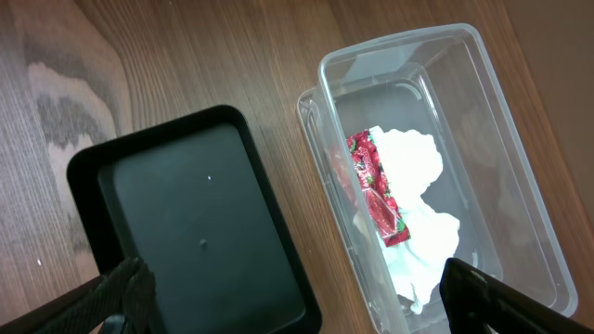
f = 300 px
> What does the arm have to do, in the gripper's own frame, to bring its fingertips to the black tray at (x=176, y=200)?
140 millimeters to the left, 116 millimeters down and 224 millimeters forward
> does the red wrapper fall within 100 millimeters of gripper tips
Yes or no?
no
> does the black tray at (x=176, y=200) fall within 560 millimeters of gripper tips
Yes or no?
yes
